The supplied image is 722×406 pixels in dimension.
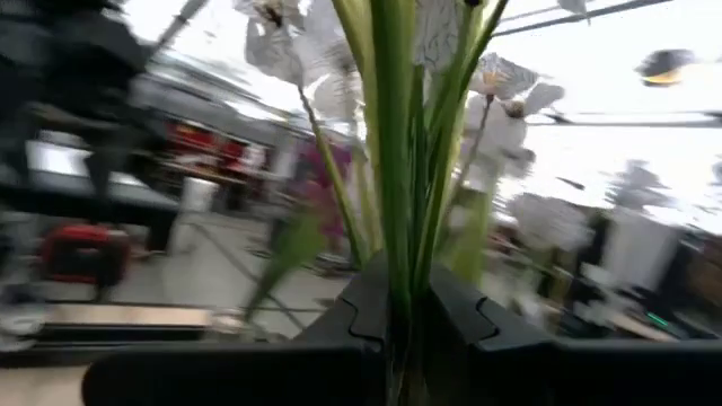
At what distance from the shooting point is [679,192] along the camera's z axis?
9.647 ft

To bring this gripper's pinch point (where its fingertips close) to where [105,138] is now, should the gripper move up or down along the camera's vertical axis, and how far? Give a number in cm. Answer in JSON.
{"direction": "up", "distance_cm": 7.9}

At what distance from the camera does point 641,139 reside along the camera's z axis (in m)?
3.136

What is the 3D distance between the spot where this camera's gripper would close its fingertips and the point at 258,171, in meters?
4.321

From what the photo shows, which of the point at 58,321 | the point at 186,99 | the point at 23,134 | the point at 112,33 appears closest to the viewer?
the point at 23,134

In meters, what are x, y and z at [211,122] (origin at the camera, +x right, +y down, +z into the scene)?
(-1.701, -0.899, 3.980)

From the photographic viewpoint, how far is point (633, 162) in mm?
3114

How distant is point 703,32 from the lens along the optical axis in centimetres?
298.0

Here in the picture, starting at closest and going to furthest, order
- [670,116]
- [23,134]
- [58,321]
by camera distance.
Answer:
[23,134] < [58,321] < [670,116]

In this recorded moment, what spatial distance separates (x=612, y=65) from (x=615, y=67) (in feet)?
0.098

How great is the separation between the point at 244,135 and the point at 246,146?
116mm

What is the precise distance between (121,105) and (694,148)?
156.45 inches

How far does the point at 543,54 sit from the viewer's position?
3.351m

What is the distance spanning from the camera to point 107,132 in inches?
13.07

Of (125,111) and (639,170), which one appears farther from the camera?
(639,170)

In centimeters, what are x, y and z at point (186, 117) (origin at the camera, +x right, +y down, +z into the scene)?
(-192.8, -92.6, 388.2)

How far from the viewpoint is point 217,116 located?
4.002m

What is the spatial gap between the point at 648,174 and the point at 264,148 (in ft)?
12.370

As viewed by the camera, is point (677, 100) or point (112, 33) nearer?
point (112, 33)

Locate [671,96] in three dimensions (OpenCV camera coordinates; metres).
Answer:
(2.614, -0.925, 3.089)

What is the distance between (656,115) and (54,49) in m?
3.990

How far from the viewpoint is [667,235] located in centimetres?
282.5

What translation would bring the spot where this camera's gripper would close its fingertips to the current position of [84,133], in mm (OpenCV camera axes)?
(-262, -81, 211)

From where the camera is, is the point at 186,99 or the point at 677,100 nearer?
the point at 677,100

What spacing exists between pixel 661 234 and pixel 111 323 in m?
3.551

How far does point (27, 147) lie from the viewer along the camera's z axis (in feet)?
0.905

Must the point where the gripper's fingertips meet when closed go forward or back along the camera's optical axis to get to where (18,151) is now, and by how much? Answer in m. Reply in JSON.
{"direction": "forward", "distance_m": 0.156}
